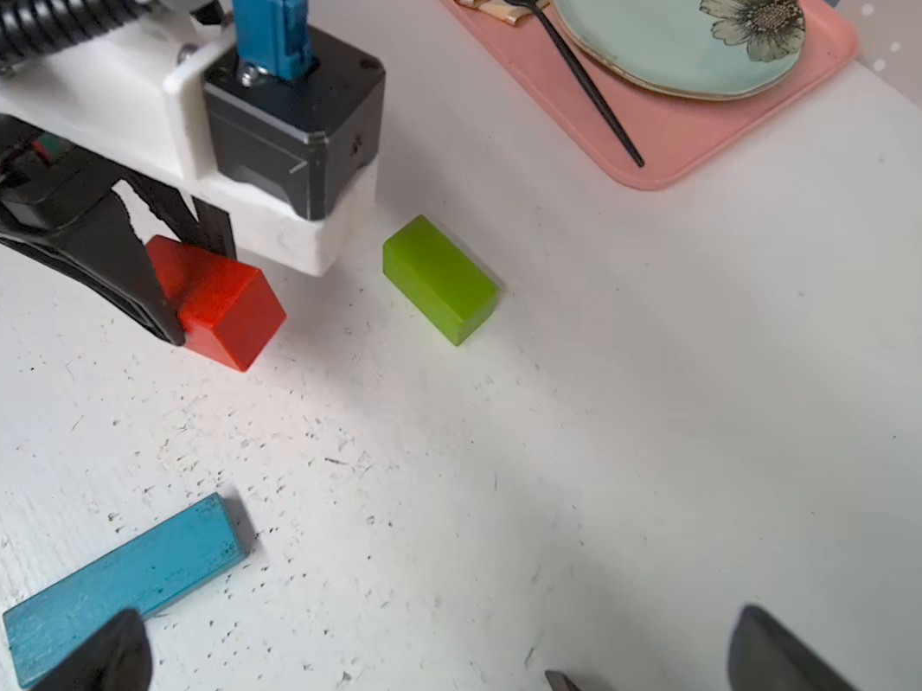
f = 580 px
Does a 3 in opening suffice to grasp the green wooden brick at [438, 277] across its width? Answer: Yes.
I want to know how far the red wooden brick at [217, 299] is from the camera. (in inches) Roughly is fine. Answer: 9 in.
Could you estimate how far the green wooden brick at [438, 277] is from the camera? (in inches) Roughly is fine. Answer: 12 in.
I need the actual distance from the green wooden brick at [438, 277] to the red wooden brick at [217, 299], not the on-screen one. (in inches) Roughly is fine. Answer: 5 in.
